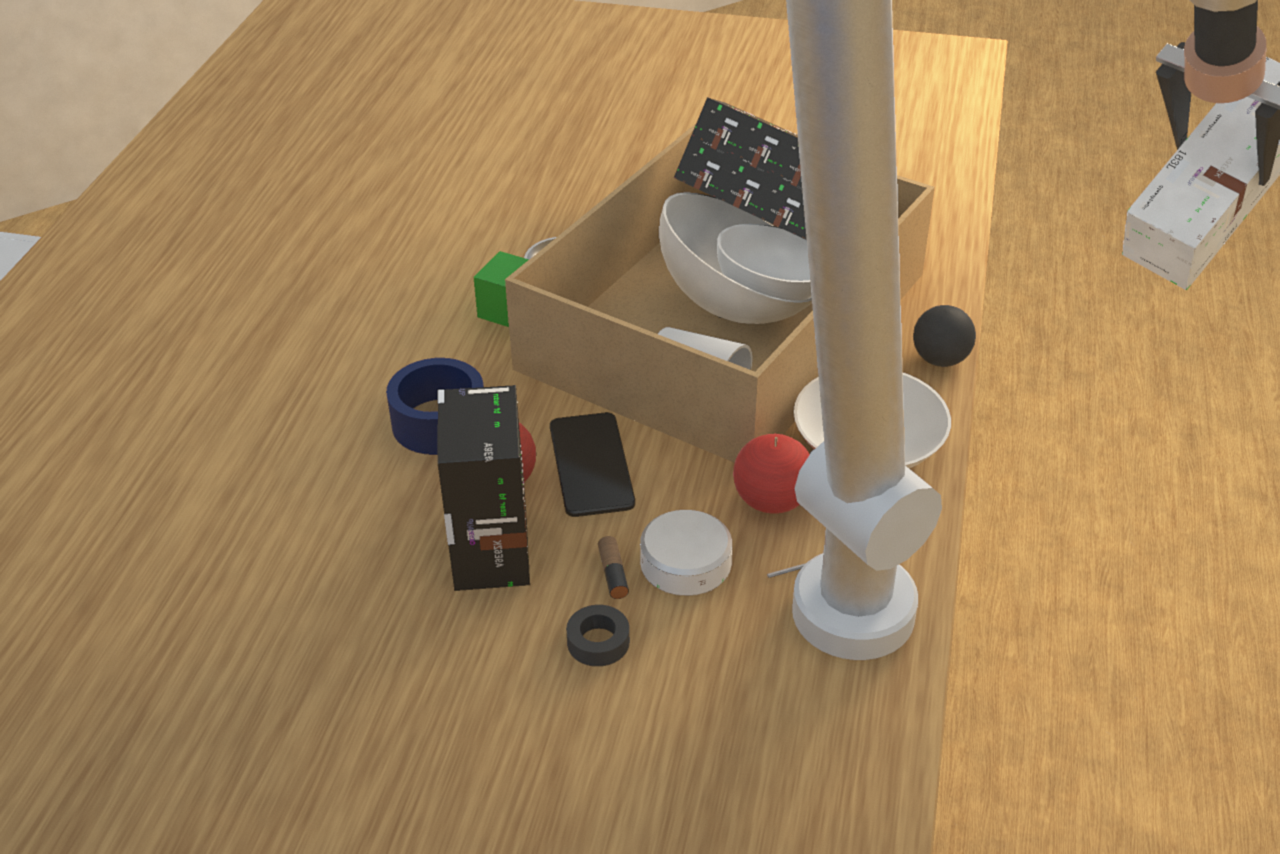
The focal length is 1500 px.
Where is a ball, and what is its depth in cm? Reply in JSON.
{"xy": [944, 335], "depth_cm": 158.2}
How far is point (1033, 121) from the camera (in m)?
3.781
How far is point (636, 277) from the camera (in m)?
1.754
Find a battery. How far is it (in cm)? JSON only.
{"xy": [613, 567], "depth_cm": 138.2}
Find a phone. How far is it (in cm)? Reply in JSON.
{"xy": [591, 465], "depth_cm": 150.2}
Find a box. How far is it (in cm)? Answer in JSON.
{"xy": [746, 165], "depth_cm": 164.9}
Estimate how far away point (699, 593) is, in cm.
137.4
